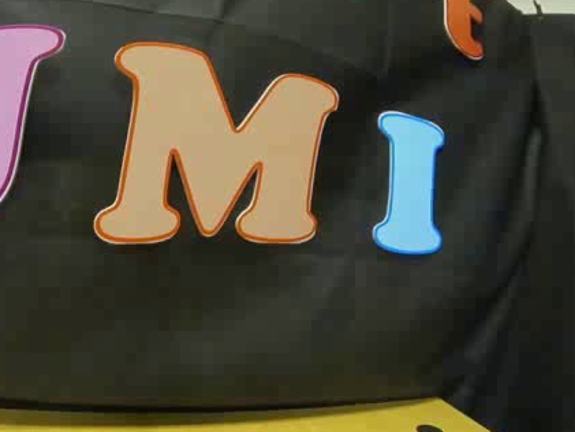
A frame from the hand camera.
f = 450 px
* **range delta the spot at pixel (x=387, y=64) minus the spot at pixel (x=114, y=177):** 6.7 inches.
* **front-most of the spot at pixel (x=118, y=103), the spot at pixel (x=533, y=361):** The spot at pixel (x=118, y=103).
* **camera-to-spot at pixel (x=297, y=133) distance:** 23.9 inches.
